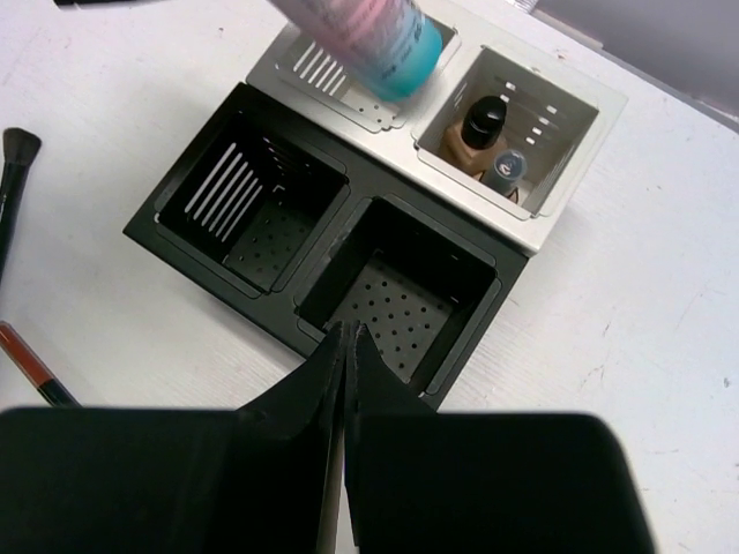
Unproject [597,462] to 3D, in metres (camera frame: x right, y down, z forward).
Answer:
(0.017, 0.013, 0.033)

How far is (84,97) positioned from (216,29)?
0.132 m

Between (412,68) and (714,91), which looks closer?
(412,68)

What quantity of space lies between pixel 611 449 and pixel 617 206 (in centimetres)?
39.3

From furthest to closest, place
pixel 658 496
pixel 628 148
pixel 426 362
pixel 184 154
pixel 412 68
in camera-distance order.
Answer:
pixel 628 148, pixel 658 496, pixel 426 362, pixel 184 154, pixel 412 68

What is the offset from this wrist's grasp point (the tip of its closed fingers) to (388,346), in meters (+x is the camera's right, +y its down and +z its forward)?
(0.020, 0.030, 0.183)

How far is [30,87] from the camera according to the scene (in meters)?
0.399

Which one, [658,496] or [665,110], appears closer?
[658,496]

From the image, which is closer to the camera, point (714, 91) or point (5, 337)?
point (5, 337)

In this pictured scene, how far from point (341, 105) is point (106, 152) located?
0.252m

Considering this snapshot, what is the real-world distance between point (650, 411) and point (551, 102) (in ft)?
0.801

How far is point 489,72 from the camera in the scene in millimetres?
269

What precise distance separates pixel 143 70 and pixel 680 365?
51.4 cm

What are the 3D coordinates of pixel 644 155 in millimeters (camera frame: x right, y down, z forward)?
(233, -109, 379)

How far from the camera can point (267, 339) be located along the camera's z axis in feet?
1.164

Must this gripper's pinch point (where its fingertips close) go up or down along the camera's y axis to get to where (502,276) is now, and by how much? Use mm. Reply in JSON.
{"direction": "up", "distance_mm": 20}

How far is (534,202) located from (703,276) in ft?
0.663

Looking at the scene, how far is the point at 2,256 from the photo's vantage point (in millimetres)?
368

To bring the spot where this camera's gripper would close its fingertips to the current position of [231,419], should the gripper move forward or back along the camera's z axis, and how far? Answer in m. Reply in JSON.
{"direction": "back", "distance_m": 0.114}

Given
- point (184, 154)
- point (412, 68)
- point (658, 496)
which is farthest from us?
point (658, 496)

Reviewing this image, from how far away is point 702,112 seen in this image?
1.276 feet

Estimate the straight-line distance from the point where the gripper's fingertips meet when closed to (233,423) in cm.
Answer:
11.4

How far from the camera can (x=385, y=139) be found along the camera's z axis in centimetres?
24.5

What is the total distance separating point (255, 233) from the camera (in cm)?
34.7

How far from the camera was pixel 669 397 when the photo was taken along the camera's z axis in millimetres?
343

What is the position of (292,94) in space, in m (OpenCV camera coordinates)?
(-0.043, -0.106, 0.251)

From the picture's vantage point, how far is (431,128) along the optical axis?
0.254 metres
